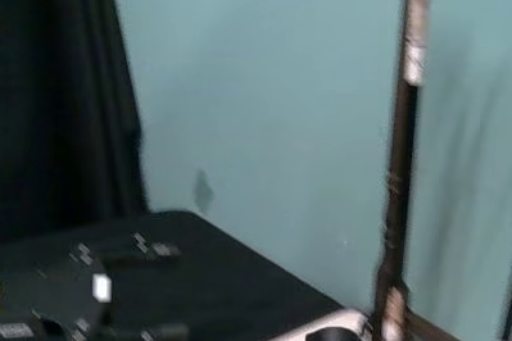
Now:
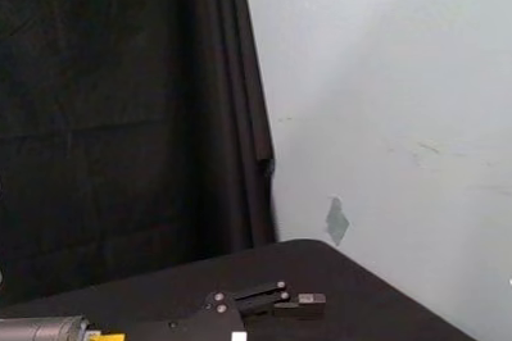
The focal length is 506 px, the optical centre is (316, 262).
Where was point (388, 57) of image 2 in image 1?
[242, 42]
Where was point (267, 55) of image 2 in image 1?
[132, 29]
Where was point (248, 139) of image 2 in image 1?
[115, 110]
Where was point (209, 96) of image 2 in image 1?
[73, 66]
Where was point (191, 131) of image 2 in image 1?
[56, 100]
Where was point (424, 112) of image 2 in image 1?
[272, 94]
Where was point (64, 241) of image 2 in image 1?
out of view
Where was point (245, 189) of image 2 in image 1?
[114, 159]
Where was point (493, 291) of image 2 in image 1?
[330, 248]
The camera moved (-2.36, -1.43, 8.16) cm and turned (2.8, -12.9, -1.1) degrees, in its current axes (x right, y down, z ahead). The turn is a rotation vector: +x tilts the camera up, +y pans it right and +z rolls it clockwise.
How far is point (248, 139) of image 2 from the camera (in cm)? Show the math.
In image 1: (115, 110)
Lens distortion: small
With the camera's turn undone = (115, 110) rotated by (-2.8, 12.9, 1.1) degrees = (242, 142)
Disparity in x = 242 - 248 = -6 px, too small to triangulate
Depth ≈ 83.1 cm
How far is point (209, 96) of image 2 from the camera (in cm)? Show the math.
In image 1: (73, 66)
Lens distortion: small
With the camera's turn undone = (73, 66) rotated by (-2.8, 12.9, 1.1) degrees = (207, 104)
Disparity in y = 104 - 96 = 8 px, too small to triangulate
Depth ≈ 80.5 cm
